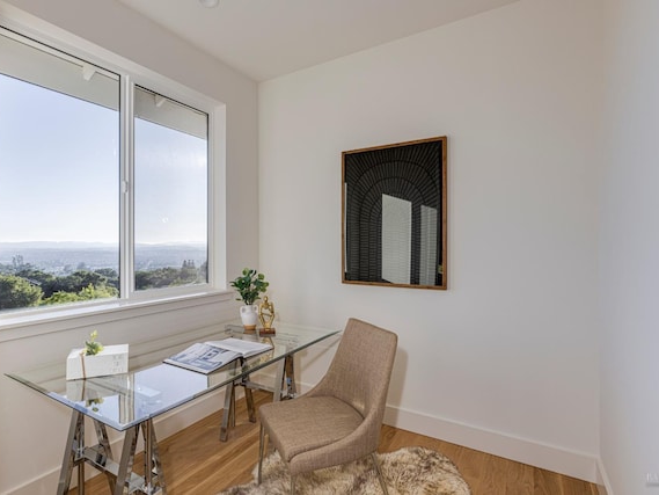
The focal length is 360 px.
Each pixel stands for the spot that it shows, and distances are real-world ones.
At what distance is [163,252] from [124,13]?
147 cm

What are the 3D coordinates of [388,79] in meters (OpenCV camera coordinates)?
(0.41, -1.17, 2.53)

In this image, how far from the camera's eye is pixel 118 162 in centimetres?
223

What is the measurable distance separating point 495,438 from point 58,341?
2515 millimetres

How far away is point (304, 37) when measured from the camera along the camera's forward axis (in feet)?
8.05

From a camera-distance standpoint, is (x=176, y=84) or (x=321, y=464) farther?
(x=176, y=84)

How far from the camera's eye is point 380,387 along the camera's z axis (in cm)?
164

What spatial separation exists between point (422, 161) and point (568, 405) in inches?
64.3

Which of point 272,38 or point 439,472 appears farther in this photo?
point 272,38

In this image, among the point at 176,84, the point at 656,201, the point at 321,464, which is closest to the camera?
the point at 656,201

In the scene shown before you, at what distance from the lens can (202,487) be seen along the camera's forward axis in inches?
73.9

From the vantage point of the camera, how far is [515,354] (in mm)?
2164

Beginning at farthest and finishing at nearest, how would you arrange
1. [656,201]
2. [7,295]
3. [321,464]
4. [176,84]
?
[176,84] > [7,295] > [321,464] > [656,201]

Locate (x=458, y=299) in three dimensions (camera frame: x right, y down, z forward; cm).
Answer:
(81, 33, 232)

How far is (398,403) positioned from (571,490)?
1.00 m

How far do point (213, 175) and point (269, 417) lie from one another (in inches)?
76.1

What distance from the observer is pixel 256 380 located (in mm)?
3132

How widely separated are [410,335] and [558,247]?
40.8 inches

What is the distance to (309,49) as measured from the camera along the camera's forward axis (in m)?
2.60

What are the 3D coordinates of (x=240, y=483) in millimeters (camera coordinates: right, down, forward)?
(-473, 1250, 1890)

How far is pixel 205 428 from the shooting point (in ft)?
8.17

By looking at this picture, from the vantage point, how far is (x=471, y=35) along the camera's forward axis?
7.40 ft

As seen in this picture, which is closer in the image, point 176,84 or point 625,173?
point 625,173
